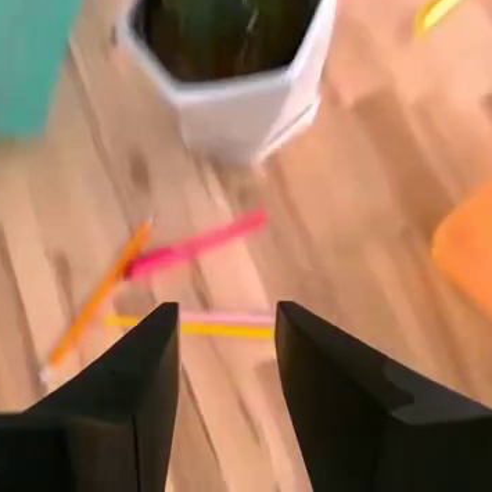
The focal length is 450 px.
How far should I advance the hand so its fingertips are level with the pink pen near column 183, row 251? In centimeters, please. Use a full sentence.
Looking down the gripper's axis, the fingertips are behind the pink pen near column 183, row 251 by 27.8 cm.

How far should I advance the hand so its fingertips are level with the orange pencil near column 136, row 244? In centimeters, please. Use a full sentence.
Looking down the gripper's axis, the fingertips are behind the orange pencil near column 136, row 244 by 29.1 cm.

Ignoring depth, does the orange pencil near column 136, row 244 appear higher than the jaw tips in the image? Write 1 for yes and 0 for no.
1.

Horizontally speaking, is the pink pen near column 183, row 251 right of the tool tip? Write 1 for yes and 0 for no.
0

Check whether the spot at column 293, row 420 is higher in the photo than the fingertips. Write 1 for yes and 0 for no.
0.

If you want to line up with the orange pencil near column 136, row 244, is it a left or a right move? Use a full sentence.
For alignment with the orange pencil near column 136, row 244, the direction of travel is left.

